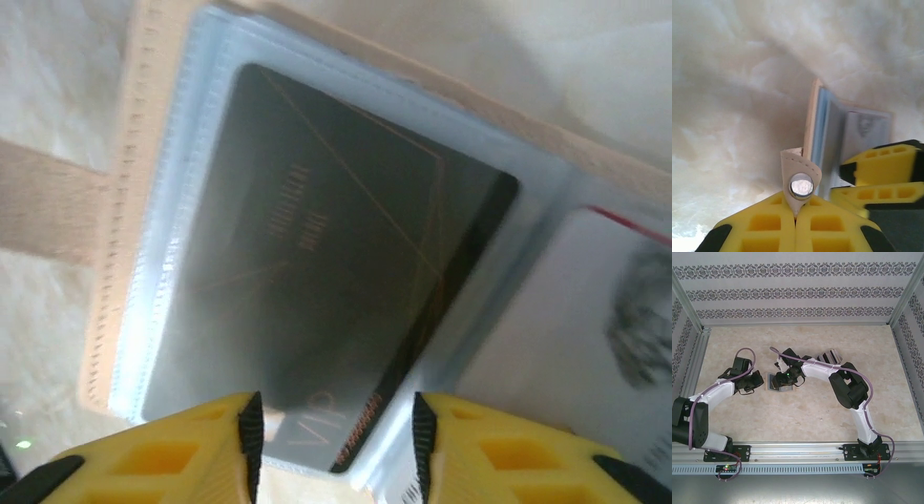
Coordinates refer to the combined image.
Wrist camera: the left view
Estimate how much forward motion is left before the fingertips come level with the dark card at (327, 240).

0.6 in along the approach axis.

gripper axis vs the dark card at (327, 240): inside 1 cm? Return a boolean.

False

